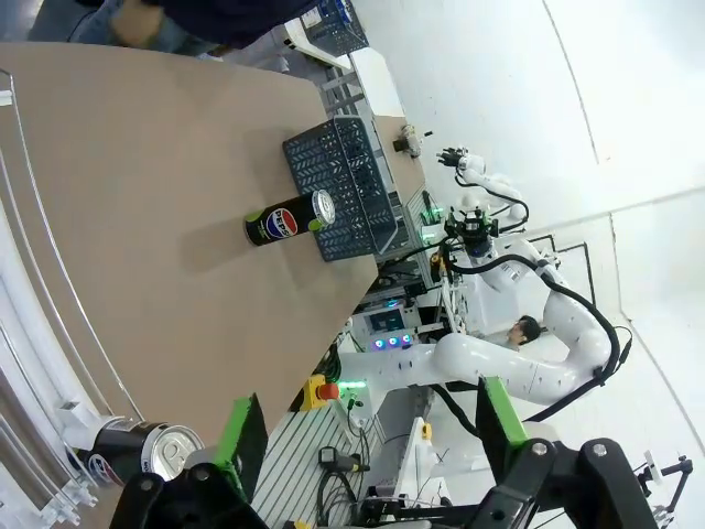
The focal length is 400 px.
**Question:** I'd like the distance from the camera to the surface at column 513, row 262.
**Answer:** 44.7 inches.

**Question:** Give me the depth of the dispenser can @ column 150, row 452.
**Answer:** 8.5 inches.

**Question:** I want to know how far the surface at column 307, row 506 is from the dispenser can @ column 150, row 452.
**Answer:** 28.0 inches.

